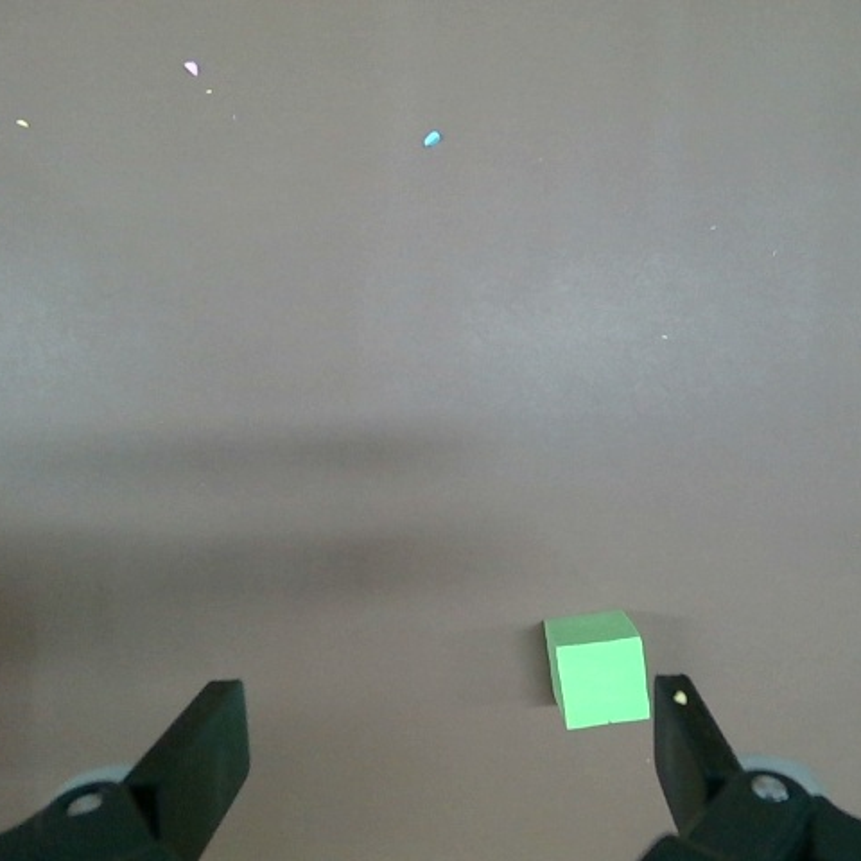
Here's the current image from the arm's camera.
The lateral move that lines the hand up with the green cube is 0.080 m right.
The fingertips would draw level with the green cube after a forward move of 0.296 m.
